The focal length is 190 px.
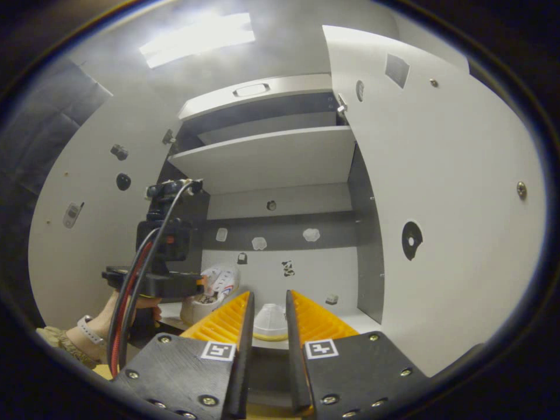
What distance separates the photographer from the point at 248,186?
61.7cm

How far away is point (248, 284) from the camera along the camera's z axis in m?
0.51

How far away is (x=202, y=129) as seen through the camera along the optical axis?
20.84 inches

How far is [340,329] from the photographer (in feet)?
0.26

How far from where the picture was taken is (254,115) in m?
0.49

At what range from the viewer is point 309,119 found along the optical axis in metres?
0.50

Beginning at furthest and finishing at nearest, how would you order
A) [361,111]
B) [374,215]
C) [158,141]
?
[158,141], [374,215], [361,111]

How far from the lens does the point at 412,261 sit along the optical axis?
0.15m

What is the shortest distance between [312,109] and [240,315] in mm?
561

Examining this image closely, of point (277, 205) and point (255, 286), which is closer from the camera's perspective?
point (255, 286)

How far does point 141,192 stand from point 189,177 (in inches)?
8.67

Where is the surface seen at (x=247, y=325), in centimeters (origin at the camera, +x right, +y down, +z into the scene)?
(-1.8, 7.4, 8.6)

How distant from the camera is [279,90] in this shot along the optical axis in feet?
1.39

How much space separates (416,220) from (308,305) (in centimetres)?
13.0

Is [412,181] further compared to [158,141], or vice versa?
[158,141]

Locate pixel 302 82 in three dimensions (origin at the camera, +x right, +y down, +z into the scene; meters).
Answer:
(0.074, -0.429, 0.429)

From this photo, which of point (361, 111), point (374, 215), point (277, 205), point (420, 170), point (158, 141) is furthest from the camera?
point (277, 205)

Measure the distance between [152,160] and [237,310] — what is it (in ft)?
1.48

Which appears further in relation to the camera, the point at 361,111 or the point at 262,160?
the point at 262,160

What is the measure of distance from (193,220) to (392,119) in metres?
0.59

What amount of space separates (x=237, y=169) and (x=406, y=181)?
44.8cm

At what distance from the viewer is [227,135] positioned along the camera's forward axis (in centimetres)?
57.0

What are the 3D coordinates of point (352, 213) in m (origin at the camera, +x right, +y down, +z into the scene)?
(0.218, 0.012, 0.529)
